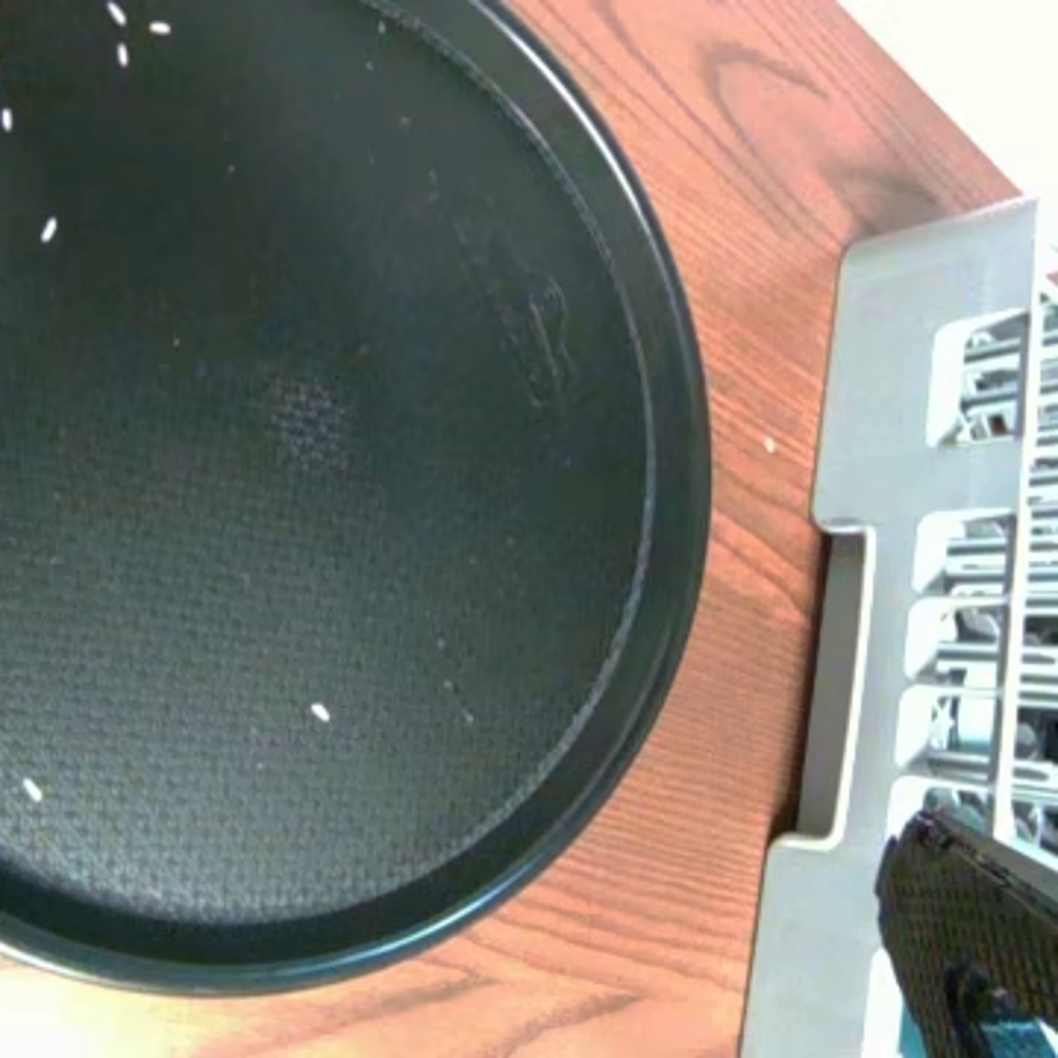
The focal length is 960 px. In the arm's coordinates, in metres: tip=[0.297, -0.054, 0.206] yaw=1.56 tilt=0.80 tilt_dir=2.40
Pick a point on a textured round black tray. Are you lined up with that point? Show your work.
Textured round black tray: pixel (171, 436)
Spot straight below the gripper: (6, 710)
Error right in the picture ≈ 0.044 m
Error up in the picture ≈ 0.083 m
Picture right, in the arm's axes = (cos(yaw), sin(yaw)) = (cos(1.56), sin(1.56)) = (0.011, 1.000)
Picture up, in the arm's axes = (-sin(yaw), cos(yaw)) = (-1.000, 0.011)
Move = error right · picture right + error up · picture up = 0.044 · (0.011, 1.000) + 0.083 · (-1.000, 0.011) = (-0.083, 0.045) m
Target = tip + move = (0.297, -0.054) + (-0.083, 0.045) = (0.214, -0.009) m
Length of the move = √((-0.083)² + 0.045²) = 0.094 m
Lined up (within 0.02 m)? 0.094 ≥ 0.02, so no
